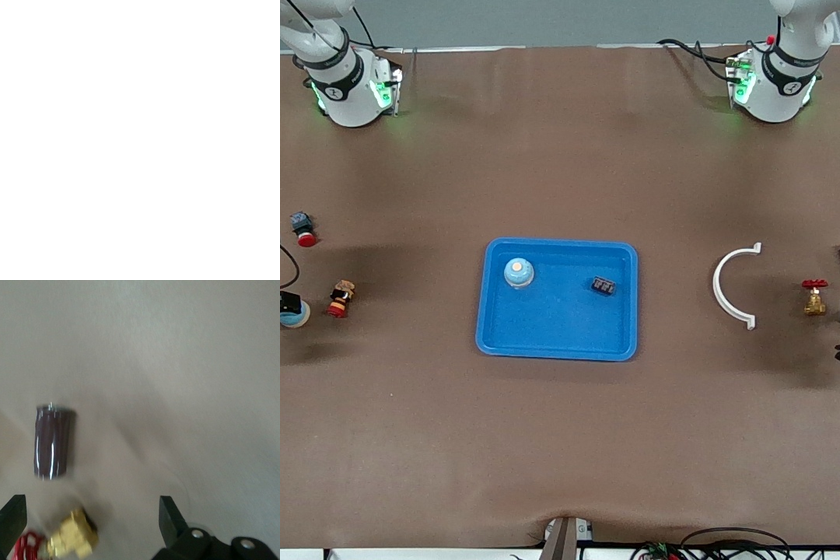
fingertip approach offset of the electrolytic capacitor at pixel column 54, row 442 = 3.4 cm
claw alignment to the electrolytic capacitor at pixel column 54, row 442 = Left by 3.5 cm / up by 4.2 cm
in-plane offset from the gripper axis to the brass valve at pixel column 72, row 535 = Left by 2.1 cm / down by 4.2 cm
